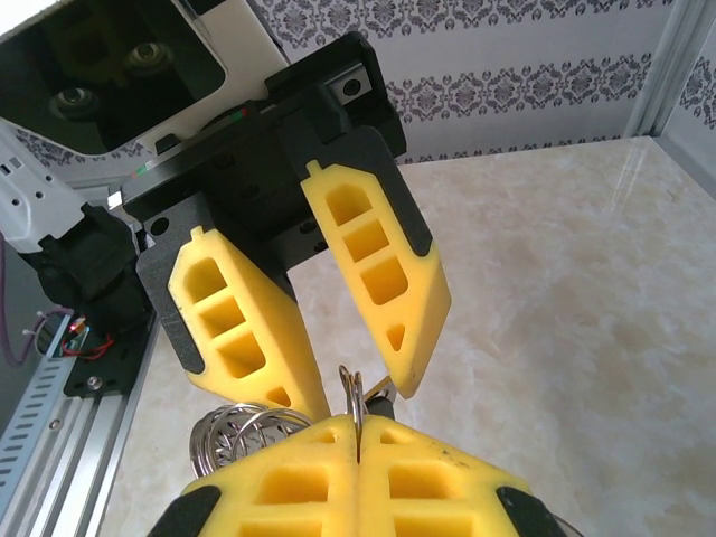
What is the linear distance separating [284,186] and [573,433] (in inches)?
14.04

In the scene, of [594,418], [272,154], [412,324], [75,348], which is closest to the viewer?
[412,324]

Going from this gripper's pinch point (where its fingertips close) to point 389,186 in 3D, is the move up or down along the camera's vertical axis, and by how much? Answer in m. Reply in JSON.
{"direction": "up", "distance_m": 0.058}

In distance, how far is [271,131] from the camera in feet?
0.422

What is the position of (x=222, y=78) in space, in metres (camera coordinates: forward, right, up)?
(0.104, -0.032, 0.046)

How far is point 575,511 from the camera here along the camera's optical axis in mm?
339

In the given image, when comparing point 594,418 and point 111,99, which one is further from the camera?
point 594,418

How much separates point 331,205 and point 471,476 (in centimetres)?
7.6

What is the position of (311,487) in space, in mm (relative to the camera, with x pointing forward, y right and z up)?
(72, -8, -35)

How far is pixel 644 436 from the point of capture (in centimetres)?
37.1

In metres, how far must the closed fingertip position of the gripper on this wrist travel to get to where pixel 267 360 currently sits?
0.034

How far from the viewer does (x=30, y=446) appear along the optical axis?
418mm

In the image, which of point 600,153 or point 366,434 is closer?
point 366,434

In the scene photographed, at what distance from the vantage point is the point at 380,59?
0.630m

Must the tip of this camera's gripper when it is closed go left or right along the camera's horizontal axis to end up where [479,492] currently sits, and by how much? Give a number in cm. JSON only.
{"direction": "right", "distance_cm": 1.6}

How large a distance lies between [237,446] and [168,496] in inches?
13.07

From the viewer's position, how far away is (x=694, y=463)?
0.354 m

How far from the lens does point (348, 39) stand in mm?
133

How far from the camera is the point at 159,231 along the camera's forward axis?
134mm

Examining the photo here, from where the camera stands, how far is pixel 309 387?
0.122 m

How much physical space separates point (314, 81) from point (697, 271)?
53.1 centimetres

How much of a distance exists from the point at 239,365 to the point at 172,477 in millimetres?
334

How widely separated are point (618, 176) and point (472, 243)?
0.827ft

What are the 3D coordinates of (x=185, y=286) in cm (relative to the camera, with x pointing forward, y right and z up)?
(11.9, -4.7, -0.4)

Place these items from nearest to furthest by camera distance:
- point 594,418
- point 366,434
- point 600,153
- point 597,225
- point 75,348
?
point 366,434 → point 594,418 → point 75,348 → point 597,225 → point 600,153

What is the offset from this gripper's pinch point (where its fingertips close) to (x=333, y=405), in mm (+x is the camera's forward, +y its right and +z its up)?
(325, -24, -90)
